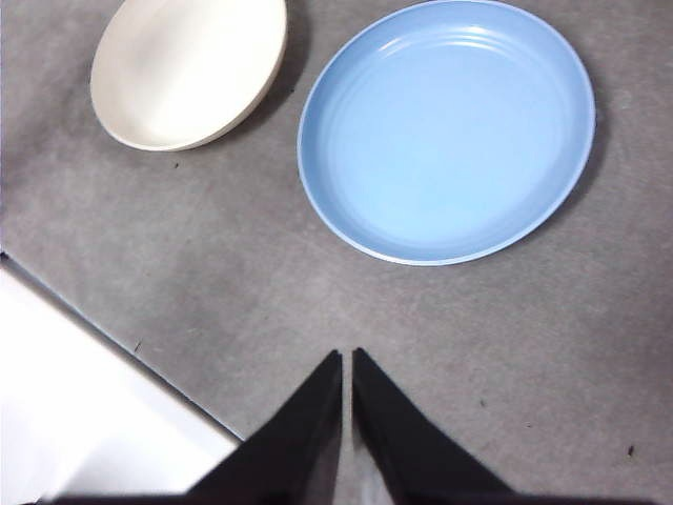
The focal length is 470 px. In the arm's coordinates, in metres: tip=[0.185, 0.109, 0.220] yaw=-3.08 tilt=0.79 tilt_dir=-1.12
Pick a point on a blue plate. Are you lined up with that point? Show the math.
Blue plate: pixel (446, 129)
Where the gripper would land if lowered straight down: (455, 399)
Error right in the picture: about 0.007 m
Error up in the picture: about 0.186 m
Picture right, in the arm's axes = (cos(yaw), sin(yaw)) = (cos(-3.08), sin(-3.08)) = (-0.998, -0.062)
Picture up, in the arm's axes = (-sin(yaw), cos(yaw)) = (0.062, -0.998)
Move = error right * picture right + error up * picture up = 0.007 * (-0.998, -0.062) + 0.186 * (0.062, -0.998) = (0.005, -0.186) m
Target = tip + move = (0.185, 0.109) + (0.005, -0.186) = (0.190, -0.077) m
Length of the move = sqrt(0.005^2 + (-0.186)^2) = 0.186 m
Lined up (within 0.02 m)? 0.186 >= 0.02, so no
